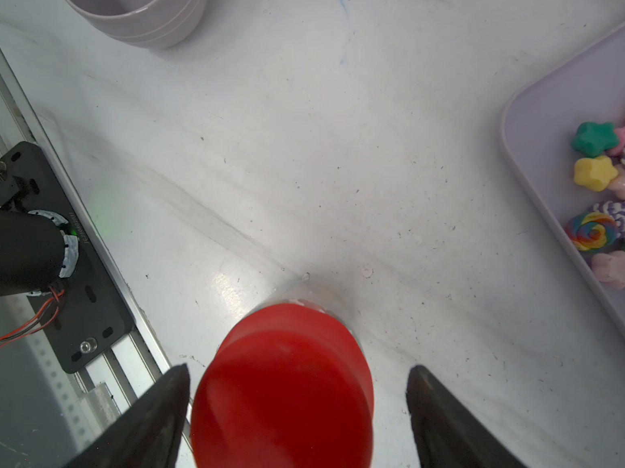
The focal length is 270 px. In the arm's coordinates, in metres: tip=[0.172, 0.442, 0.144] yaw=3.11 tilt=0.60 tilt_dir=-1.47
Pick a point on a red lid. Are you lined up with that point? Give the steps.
Red lid: at (282, 406)
Where the gripper would land if lowered vertically: (298, 380)
Offset right in the image ≈ -0.005 m
Offset up in the image ≈ -0.006 m
Image right, in the arm's axes = (cos(yaw), sin(yaw)) = (cos(3.11), sin(3.11)) = (-1.000, 0.032)
Image up, in the arm's axes = (-sin(yaw), cos(yaw)) = (-0.032, -1.000)
Move = offset right × image right + offset up × image up = -0.005 × (-1.000, 0.032) + (-0.006) × (-0.032, -1.000) = (0.005, 0.006) m
Target = tip + move = (0.172, 0.442) + (0.005, 0.006) = (0.177, 0.448) m
Length of the move = √(0.005² + 0.006²) = 0.008 m
Lined up (within 0.02 m)? 0.008 < 0.02, so yes
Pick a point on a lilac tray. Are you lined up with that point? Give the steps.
Lilac tray: at (594, 87)
Where the gripper would land if lowered vertically: (298, 380)
Offset right in the image ≈ 0.211 m
Offset up in the image ≈ 0.162 m
Image right, in the arm's axes = (cos(yaw), sin(yaw)) = (cos(3.11), sin(3.11)) = (-1.000, 0.032)
Image up, in the arm's axes = (-sin(yaw), cos(yaw)) = (-0.032, -1.000)
Move = offset right × image right + offset up × image up = 0.211 × (-1.000, 0.032) + 0.162 × (-0.032, -1.000) = (-0.216, -0.155) m
Target = tip + move = (0.172, 0.442) + (-0.216, -0.155) = (-0.044, 0.287) m
Length of the move = √((-0.216)² + (-0.155)²) = 0.266 m
Lined up (within 0.02 m)? 0.266 ≥ 0.02, so no
